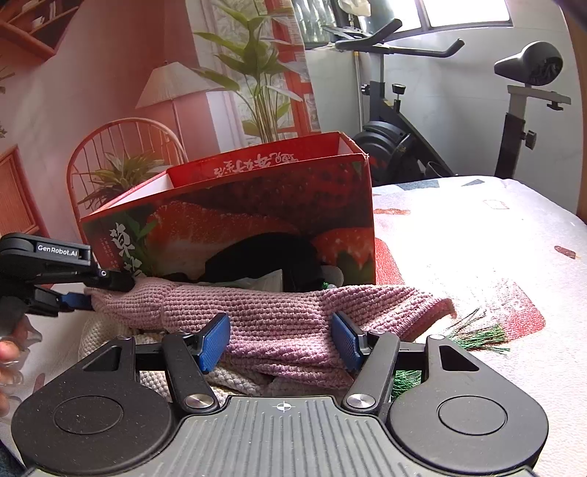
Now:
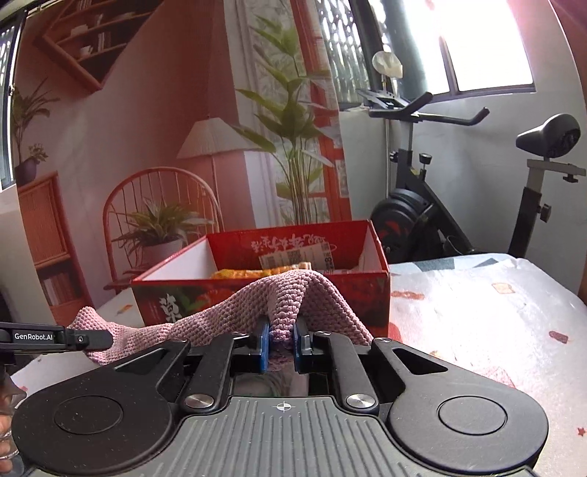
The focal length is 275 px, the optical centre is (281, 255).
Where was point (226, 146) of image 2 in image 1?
[187, 90]
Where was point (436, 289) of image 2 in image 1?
[422, 205]
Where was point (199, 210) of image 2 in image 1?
[163, 157]
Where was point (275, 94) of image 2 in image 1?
[235, 34]
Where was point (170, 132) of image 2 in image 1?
[127, 83]
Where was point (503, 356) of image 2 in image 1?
[510, 268]
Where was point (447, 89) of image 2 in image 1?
[418, 25]
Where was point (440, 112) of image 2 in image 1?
[412, 46]
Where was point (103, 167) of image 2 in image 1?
[62, 130]
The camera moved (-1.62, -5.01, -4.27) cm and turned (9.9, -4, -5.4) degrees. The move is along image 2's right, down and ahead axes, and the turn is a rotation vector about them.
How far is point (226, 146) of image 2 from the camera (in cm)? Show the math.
Match in image 1: (187, 90)
Lens distortion: too large to triangulate
Estimated depth ≈ 84.7 cm
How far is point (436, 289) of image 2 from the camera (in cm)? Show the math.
Match in image 1: (422, 205)
Lens distortion: too large to triangulate
Estimated depth ≈ 43.0 cm
